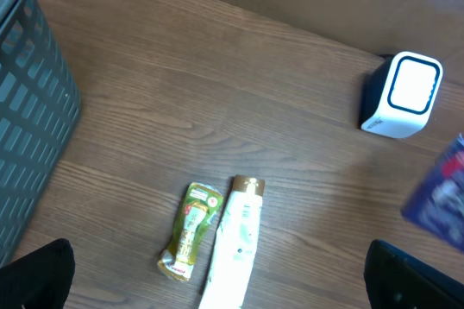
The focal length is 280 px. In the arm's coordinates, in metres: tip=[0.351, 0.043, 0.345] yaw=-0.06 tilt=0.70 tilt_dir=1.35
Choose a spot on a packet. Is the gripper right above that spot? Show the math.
Packet: pixel (455, 198)
Where the gripper would land: (183, 231)
Offset right in the image ≈ 0.298 m
Offset up in the image ≈ 0.041 m
Image right, in the arm's axes = (cos(yaw), sin(yaw)) = (cos(-0.06), sin(-0.06)) = (0.998, -0.060)
Image up, in the arm's axes = (-sin(yaw), cos(yaw)) = (0.060, 0.998)
Move = offset right × image right + offset up × image up = 0.298 × (0.998, -0.060) + 0.041 × (0.060, 0.998) = (0.300, 0.023) m
Goal = tip + move = (0.351, 0.043) + (0.300, 0.023) = (0.651, 0.066) m
Length of the move = √(0.300² + 0.023²) = 0.301 m
Lined up (within 0.02 m)? 0.301 ≥ 0.02, so no
